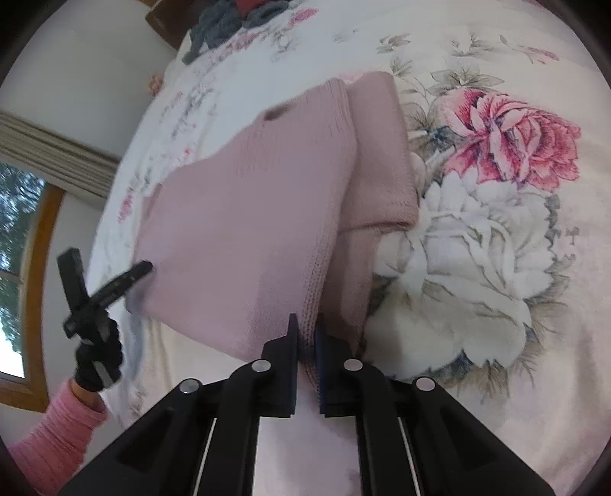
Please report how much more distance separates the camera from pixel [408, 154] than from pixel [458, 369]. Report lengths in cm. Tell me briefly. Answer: Pixel [408, 154] is farther from the camera than pixel [458, 369] by 4.9 centimeters.
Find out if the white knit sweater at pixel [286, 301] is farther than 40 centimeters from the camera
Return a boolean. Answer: I can't see the white knit sweater here.
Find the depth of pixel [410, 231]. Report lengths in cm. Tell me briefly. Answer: The range from the camera to pixel [410, 231] is 13.6 centimeters.
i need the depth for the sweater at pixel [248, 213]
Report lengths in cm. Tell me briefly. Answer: The distance between the lens and the sweater at pixel [248, 213] is 21.4 centimeters.
